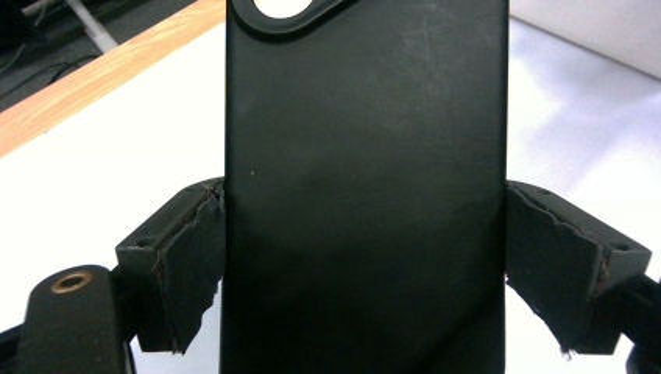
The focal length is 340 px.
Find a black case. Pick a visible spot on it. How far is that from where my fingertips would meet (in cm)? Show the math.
Where the fingertips would meet: pixel (359, 209), depth ≈ 11.4 cm
Black case: pixel (368, 78), depth ≈ 8.1 cm
Ahead = object depth - fingertip depth = 8.1 - 11.4 = -3.3 cm
Right of the fingertips ≈ 0.0 cm
Down from the fingertips ≈ -3.4 cm
Distance = √(ahead² + right² + down²) = √((-3.3)² + 0.0² + (-3.4)²) = 4.7 cm
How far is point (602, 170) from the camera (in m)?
0.232
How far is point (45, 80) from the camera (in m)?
1.350
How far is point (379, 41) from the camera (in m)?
0.081
